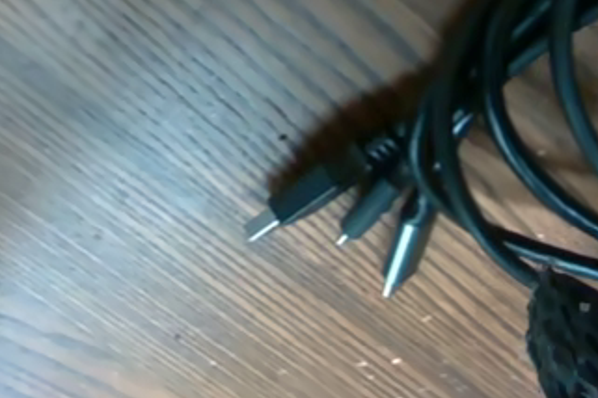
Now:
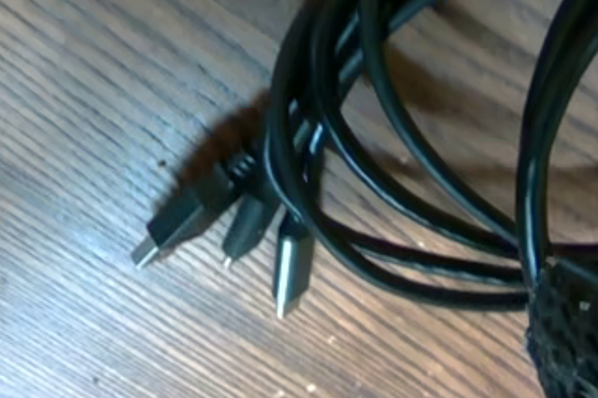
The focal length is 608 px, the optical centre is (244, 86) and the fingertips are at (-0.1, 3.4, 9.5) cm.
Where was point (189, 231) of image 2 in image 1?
[310, 210]
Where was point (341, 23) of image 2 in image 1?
[523, 13]
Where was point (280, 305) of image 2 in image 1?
[387, 286]
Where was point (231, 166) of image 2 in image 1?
[370, 149]
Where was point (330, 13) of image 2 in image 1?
[514, 3]
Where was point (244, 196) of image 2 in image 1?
[380, 180]
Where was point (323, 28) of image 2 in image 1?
[503, 18]
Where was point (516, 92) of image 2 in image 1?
out of view
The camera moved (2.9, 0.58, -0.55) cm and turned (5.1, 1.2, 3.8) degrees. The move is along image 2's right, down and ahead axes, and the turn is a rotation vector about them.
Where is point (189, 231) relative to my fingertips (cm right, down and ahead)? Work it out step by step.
In image 1: (310, 210)
Lens distortion: small
Corrected for the turn = (310, 210) rotated by (-5.1, -1.2, -3.8) degrees = (309, 263)
Shift in x = 309 - 189 = 120 px
Pixels from centre = 309 - 244 = 65 px
Depth = (focal length * move right - pixels from centre * move ahead) / shift = (608 * 2.9 - 65 * (-0.55)) / 120 = (1763.2 - (-35.75)) / 120 = 1798.95 / 120 = 15.0 cm
Right of the camera = (x - centre x) * depth / focal length = (189 - 244) * 15.0 / 608 = -1.4 cm
Down from the camera = (y - centre y) * depth / focal length = (231 - 86) * 15.0 / 608 = 3.6 cm
Offset = (right, down, depth) - fingertips = (-1.4, 3.6, 15.0) - (-0.1, 3.4, 9.5) = (-1.3, 0.2, 5.5) cm
Between the fingers? no
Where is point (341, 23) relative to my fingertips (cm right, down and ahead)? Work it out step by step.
In image 1: (523, 13)
Lens distortion: small
Corrected for the turn = (523, 13) rotated by (-5.1, -1.2, -3.8) degrees = (502, 50)
Shift in x = 502 - 341 = 161 px
Pixels from centre = 502 - 244 = 258 px
Depth = (focal length * move right - pixels from centre * move ahead) / shift = (608 * 2.9 - 258 * (-0.55)) / 161 = (1763.2 - (-141.9)) / 161 = 1905.1 / 161 = 11.8 cm
Right of the camera = (x - centre x) * depth / focal length = (341 - 244) * 11.8 / 608 = 1.9 cm
Down from the camera = (y - centre y) * depth / focal length = (23 - 86) * 11.8 / 608 = -1.2 cm
Offset = (right, down, depth) - fingertips = (1.9, -1.2, 11.8) - (-0.1, 3.4, 9.5) = (2.0, -4.6, 2.3) cm
Between the fingers? no
